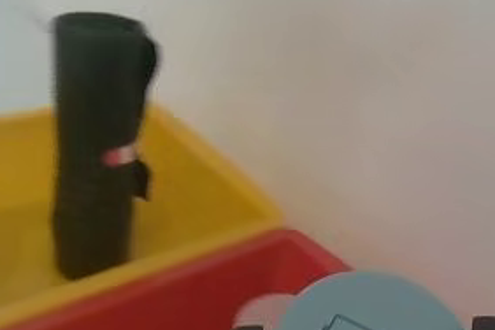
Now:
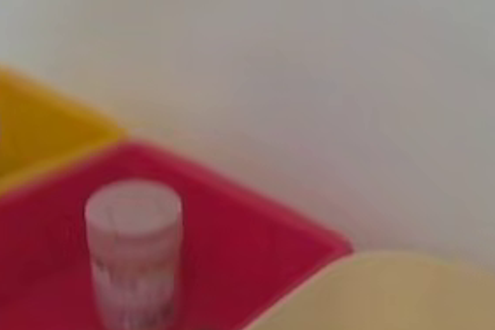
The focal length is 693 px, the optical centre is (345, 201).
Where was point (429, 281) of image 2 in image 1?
out of view
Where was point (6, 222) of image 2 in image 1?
[146, 306]
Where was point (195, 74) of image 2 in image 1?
[364, 155]
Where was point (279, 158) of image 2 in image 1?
[439, 267]
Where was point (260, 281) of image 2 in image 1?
out of view
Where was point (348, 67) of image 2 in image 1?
out of view
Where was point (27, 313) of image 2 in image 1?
out of view
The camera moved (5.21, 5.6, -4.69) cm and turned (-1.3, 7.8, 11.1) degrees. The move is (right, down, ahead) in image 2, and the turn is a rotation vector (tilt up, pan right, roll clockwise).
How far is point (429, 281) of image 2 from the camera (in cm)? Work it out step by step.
Match in image 1: out of view, so can't triangulate
Estimated depth ≈ 37.5 cm
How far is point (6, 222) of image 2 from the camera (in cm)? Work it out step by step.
Match in image 1: (146, 306)
Lens distortion: small
Corrected for the turn = (146, 306) rotated by (1.3, -7.8, -11.1) degrees = (65, 342)
Disparity in y = 342 - 222 = 120 px
Pixels from centre = 342 - 201 = 141 px
Depth = (focal length * move down - pixels from centre * move ahead) / disparity = (693 * 5.6 - 141 * (-4.69)) / 120 = (3880.8 - (-661.29)) / 120 = 4542.09 / 120 = 37.9 cm
